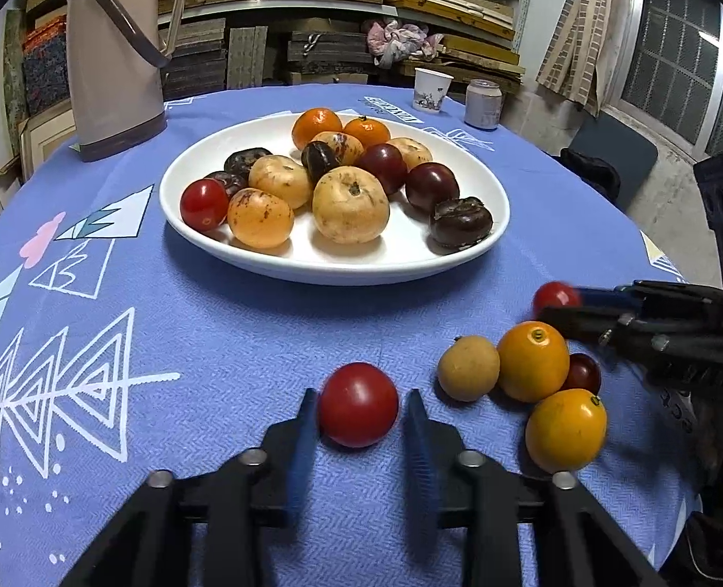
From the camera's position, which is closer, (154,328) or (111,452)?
(111,452)

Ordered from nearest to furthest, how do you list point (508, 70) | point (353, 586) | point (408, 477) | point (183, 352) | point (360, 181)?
point (353, 586) → point (408, 477) → point (183, 352) → point (360, 181) → point (508, 70)

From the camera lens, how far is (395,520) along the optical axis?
0.10 m

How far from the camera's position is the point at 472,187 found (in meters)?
0.25

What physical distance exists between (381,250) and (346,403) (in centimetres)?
11.1

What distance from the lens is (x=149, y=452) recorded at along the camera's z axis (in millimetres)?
98

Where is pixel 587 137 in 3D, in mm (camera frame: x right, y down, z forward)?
(1045, -757, 1073)

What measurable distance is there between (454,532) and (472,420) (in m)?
0.05

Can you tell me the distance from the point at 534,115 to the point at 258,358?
190.1 cm

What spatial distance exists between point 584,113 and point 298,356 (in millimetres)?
1759

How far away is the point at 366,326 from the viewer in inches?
6.29

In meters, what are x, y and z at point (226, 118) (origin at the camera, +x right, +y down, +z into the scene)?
(-0.201, -0.268, 0.396)

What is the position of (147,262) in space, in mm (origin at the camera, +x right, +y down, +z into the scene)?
(-140, -23, 175)

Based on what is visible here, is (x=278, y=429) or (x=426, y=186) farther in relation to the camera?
(x=426, y=186)

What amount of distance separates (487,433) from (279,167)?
19.3 centimetres

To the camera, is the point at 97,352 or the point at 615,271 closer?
the point at 97,352

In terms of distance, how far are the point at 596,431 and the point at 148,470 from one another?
183 millimetres

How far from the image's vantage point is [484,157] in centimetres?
37.9

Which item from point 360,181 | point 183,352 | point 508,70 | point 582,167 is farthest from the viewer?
point 508,70

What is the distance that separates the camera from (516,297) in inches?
7.51

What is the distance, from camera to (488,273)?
0.20 metres

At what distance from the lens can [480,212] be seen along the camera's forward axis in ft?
0.60

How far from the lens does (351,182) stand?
170 millimetres
